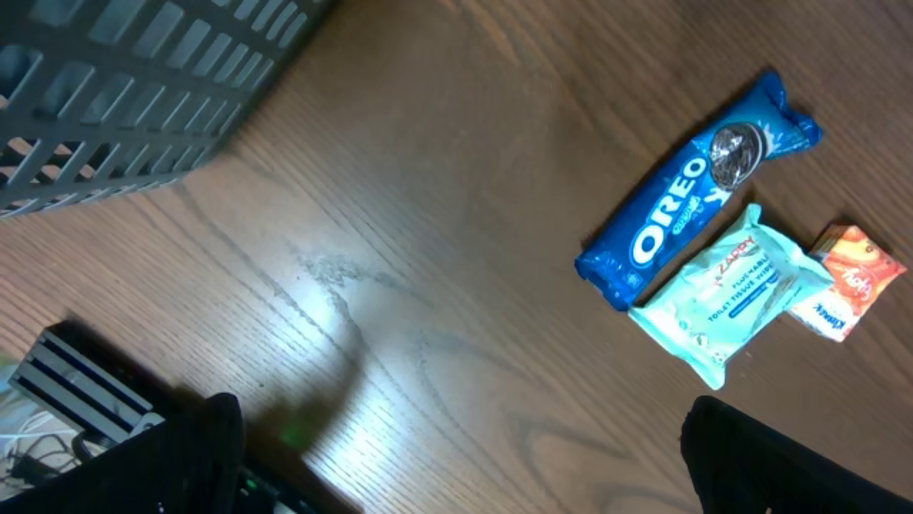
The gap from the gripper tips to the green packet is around 308 millimeters.
